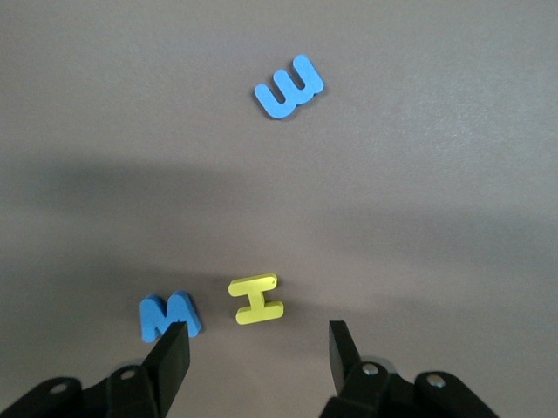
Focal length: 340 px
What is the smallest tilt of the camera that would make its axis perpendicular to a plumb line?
80 deg

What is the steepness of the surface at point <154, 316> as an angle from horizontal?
2 deg

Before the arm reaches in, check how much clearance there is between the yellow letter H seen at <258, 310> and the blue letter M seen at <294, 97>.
9.6 cm

